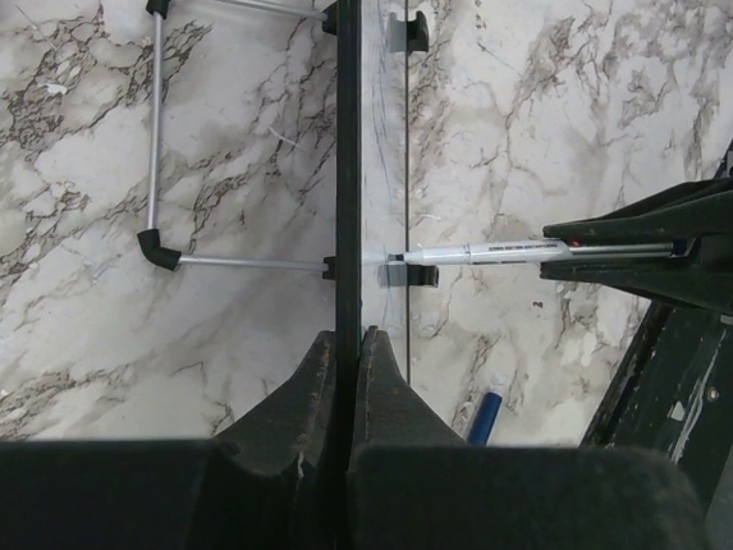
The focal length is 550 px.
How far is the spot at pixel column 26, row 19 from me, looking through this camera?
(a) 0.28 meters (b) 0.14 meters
a
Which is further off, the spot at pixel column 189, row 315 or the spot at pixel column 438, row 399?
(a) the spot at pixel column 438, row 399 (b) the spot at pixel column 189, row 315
a
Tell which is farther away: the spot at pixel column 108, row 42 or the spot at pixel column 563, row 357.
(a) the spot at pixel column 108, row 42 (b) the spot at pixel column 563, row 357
b
